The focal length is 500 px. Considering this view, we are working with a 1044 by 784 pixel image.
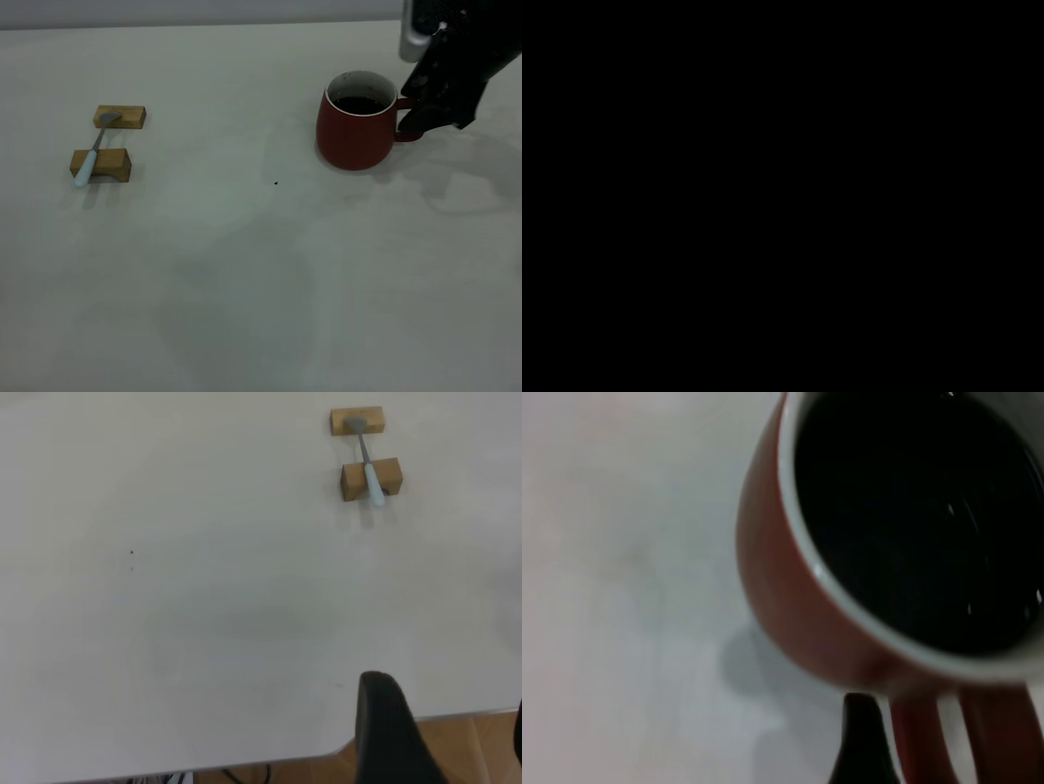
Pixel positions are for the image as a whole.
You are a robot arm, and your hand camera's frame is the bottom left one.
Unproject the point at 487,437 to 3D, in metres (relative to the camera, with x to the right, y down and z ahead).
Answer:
(0.258, -0.183, 0.590)

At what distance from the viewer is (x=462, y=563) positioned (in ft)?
1.72

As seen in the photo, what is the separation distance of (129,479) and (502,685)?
0.45 meters

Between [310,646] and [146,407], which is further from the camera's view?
[146,407]

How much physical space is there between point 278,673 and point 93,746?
7.15 inches

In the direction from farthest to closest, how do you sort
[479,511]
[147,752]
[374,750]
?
1. [479,511]
2. [147,752]
3. [374,750]

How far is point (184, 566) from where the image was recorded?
0.53 metres

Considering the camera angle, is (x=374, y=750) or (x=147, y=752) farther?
(x=147, y=752)

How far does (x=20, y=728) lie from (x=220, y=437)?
1.255ft

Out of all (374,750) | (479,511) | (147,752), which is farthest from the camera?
(479,511)

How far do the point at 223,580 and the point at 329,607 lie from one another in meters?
0.12

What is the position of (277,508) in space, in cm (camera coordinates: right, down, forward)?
(1.2, -9.6, 56.0)

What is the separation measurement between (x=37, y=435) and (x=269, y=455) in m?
0.28

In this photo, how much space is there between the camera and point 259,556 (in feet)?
1.75

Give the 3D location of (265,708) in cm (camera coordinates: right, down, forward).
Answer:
(-0.1, 10.7, 46.8)

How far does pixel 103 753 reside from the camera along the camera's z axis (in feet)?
1.50

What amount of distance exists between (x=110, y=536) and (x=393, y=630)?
31.8cm

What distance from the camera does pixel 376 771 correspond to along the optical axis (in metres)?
0.08

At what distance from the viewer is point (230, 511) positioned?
1.837ft

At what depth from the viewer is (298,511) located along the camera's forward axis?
0.56 meters

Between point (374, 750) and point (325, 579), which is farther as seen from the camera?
point (325, 579)

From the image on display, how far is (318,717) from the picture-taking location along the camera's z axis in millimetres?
463

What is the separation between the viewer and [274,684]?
47.7cm
